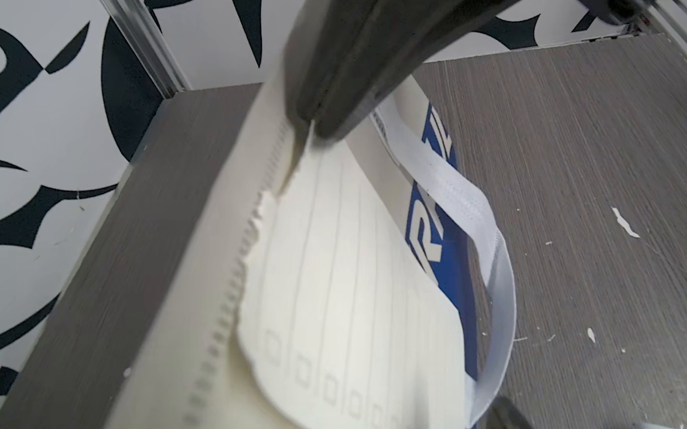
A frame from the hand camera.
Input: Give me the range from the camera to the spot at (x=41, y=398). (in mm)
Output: 369 millimetres
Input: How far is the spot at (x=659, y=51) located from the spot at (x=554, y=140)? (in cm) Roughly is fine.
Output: 22 centimetres
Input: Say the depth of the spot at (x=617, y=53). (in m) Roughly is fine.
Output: 0.48 metres
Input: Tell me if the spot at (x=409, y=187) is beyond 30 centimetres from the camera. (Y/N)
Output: N
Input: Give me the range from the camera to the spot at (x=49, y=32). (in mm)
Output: 461 millimetres
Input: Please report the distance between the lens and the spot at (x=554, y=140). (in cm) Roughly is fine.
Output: 42 centimetres
